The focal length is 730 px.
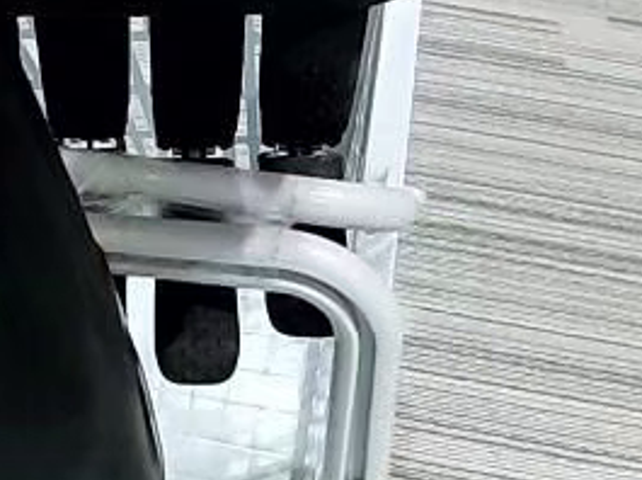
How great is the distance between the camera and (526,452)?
723mm

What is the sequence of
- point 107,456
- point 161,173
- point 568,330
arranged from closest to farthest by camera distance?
point 107,456 → point 161,173 → point 568,330

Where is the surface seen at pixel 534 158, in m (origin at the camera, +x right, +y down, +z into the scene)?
(0.234, -0.093, 0.924)

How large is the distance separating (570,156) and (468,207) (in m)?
0.15

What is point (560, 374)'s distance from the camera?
2.545 ft

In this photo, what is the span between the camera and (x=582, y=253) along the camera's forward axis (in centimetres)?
86.2

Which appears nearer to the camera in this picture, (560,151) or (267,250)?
(267,250)

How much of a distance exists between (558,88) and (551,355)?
370mm

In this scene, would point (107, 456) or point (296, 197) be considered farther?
point (296, 197)

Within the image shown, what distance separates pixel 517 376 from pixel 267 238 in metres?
0.69

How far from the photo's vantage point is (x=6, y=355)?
2.55 inches

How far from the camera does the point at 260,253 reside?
0.384ft

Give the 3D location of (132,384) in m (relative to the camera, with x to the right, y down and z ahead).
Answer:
(-0.023, 0.018, 0.089)

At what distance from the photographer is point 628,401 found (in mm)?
776

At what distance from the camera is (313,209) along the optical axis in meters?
0.12

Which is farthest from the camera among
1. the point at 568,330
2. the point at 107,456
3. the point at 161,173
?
the point at 568,330

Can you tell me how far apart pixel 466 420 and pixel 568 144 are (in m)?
0.39

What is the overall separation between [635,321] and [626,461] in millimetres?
152

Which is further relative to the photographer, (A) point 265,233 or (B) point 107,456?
(A) point 265,233

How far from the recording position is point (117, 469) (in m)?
0.09

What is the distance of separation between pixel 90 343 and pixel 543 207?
851mm

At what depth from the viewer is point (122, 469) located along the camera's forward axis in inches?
3.63

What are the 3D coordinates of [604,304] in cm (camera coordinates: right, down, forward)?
(27.5, 6.5, 83.3)
